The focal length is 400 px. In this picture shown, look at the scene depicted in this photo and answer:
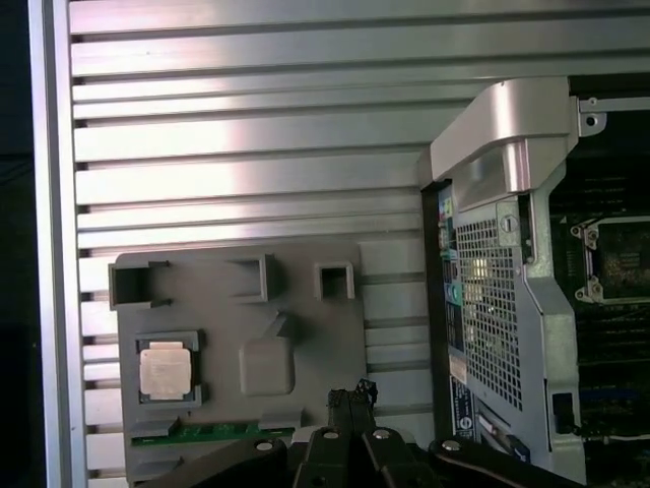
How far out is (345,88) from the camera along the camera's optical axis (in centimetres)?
37.0

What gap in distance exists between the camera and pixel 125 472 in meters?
0.359

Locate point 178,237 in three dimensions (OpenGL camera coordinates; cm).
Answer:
(-13.3, 1.1, -36.6)

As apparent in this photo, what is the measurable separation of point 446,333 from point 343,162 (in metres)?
0.177

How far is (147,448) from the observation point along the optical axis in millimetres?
352

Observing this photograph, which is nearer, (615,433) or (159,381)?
(615,433)

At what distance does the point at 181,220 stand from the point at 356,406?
277mm

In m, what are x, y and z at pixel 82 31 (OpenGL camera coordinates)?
(-0.225, 0.204, -0.371)

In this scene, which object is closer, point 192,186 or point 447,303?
point 447,303

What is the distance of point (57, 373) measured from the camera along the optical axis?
360 millimetres

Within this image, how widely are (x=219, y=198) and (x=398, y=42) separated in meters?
0.220

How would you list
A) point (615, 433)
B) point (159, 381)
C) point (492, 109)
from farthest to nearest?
point (159, 381)
point (615, 433)
point (492, 109)

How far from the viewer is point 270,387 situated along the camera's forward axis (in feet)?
0.715

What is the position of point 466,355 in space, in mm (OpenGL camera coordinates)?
(109, -80, -305)

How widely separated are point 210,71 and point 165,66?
0.043m

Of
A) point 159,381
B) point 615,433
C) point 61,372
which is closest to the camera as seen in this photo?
point 615,433

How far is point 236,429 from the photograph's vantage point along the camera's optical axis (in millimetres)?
340

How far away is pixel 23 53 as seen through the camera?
1.210 meters

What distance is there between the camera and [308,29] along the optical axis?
37.2cm

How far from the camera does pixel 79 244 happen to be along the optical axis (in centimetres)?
36.5

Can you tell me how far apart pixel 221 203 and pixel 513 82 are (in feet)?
0.836

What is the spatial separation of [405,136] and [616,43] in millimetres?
221
